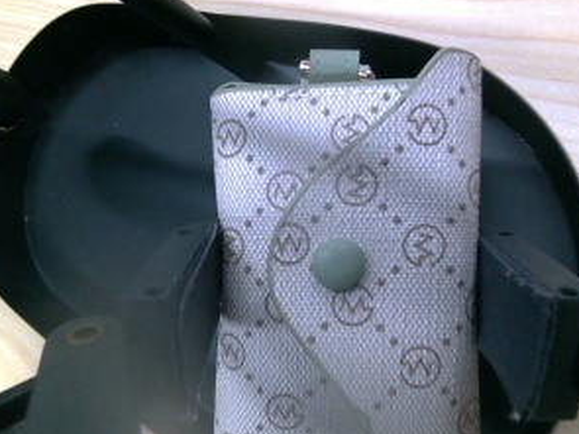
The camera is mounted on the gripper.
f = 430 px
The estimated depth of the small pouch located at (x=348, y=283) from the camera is 0.08 metres.
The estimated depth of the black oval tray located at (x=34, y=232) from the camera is 0.25 metres.
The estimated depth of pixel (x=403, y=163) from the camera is 0.08 metres.
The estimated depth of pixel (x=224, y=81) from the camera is 0.20 metres.
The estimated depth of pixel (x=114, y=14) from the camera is 0.21 metres.
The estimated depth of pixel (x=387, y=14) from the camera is 0.16 metres.
